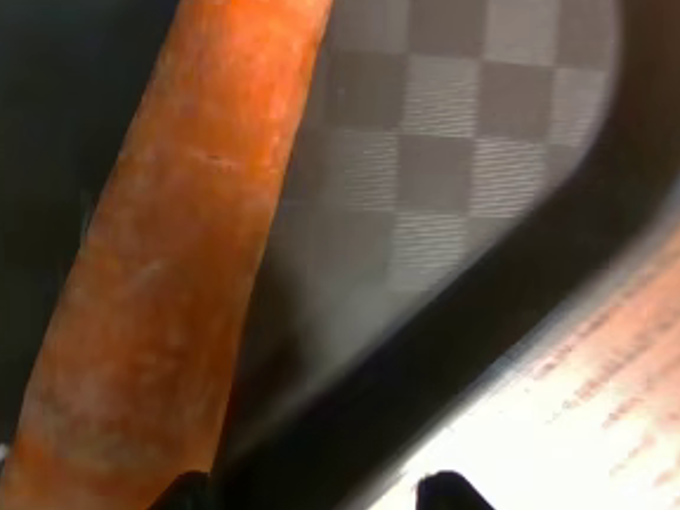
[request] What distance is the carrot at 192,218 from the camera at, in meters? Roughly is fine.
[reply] 0.10 m
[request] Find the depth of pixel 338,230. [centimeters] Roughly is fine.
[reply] 12 cm
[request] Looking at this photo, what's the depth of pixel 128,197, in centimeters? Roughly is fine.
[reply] 10 cm
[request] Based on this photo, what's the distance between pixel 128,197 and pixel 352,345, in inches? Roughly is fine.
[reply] 2 in
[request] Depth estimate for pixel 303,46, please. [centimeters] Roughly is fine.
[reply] 10 cm
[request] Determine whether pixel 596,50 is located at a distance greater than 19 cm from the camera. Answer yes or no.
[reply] No
